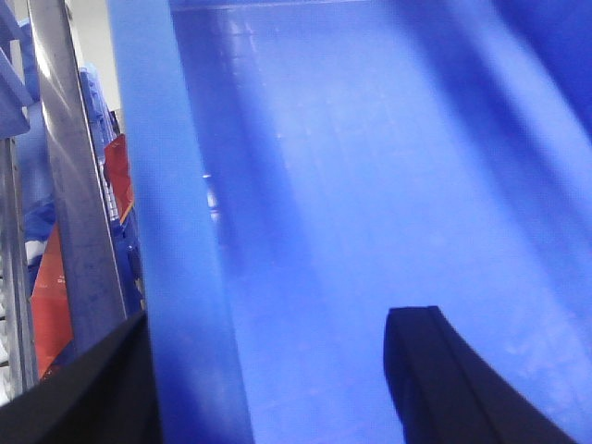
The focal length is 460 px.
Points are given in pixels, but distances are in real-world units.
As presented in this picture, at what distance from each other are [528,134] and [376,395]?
21.4 cm

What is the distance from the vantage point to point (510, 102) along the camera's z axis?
339mm

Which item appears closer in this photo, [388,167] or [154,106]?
[154,106]

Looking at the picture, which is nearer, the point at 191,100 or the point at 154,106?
the point at 154,106

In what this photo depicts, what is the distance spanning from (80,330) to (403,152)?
0.230 meters

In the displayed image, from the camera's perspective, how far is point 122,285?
0.297 metres

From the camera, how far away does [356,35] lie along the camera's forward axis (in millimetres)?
344

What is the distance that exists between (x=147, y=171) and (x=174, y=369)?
5.9 centimetres

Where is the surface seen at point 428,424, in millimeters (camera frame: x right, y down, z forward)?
(23, 36, 75)

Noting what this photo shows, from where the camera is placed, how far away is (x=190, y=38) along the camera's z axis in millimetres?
329

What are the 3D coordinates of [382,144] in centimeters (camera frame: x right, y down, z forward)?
(6.3, -3.7, 29.9)

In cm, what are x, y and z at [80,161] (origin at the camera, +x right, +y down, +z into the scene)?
(-15.2, -3.0, 34.2)

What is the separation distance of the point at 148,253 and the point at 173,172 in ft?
0.086

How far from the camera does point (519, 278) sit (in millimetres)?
279

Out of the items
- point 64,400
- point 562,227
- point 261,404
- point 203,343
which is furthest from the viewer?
point 562,227

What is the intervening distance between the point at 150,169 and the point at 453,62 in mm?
287

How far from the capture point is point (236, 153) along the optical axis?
0.948 ft

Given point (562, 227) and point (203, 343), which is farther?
point (562, 227)

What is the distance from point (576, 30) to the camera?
33.4 cm

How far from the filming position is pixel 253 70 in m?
0.316

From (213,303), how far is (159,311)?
0.042 feet

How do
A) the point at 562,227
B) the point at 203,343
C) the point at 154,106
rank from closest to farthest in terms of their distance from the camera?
1. the point at 203,343
2. the point at 154,106
3. the point at 562,227

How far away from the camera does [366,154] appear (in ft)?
0.967
